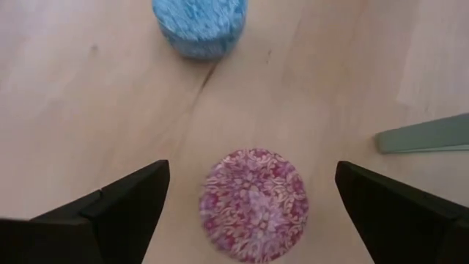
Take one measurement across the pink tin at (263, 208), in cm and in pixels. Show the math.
Real span ≈ 5.9 cm
Opposite edges: (204, 190), (306, 222)
Span in the image = √((306 − 204)² + (222 − 190)²) = 107 px
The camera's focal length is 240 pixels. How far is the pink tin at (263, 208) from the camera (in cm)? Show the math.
Distance from the camera = focal length × real span ÷ span in the image = 240 × 5.9 ÷ 107 = 13.2 cm
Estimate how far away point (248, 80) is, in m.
0.18
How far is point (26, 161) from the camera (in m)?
0.16
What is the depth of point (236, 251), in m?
0.12
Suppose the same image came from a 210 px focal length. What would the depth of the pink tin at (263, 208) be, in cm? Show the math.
Distance from the camera = focal length × real span ÷ span in the image = 210 × 5.9 ÷ 107 = 11.6 cm
